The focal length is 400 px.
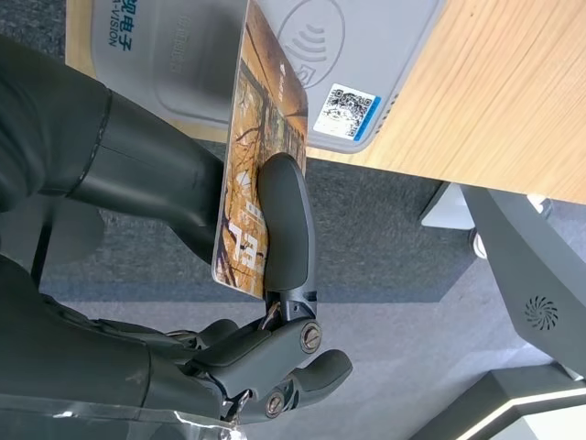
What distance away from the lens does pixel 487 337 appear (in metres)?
2.471

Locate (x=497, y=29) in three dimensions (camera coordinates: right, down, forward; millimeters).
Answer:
(102, -95, 200)

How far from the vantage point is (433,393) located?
2918 mm

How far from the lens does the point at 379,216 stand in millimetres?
1419

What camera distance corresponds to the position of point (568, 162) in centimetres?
28.3

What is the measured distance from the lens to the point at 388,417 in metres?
3.024

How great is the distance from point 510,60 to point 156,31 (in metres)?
0.181

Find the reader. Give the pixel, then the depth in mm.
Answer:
(193,54), 151 mm

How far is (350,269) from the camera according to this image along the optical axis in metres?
1.612

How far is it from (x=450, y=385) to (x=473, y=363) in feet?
0.957

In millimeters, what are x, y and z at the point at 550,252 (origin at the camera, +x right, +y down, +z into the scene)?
(710, 90, 1105)

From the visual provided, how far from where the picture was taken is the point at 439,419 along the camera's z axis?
3.236 metres

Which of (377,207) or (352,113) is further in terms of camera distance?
(377,207)

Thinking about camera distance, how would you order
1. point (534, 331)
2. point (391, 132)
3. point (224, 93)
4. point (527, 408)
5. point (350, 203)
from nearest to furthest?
point (224, 93) < point (391, 132) < point (534, 331) < point (350, 203) < point (527, 408)

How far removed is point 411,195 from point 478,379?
89.02 inches

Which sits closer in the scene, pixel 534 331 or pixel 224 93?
pixel 224 93

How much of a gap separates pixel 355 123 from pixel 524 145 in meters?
0.147

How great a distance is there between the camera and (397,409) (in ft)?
9.651
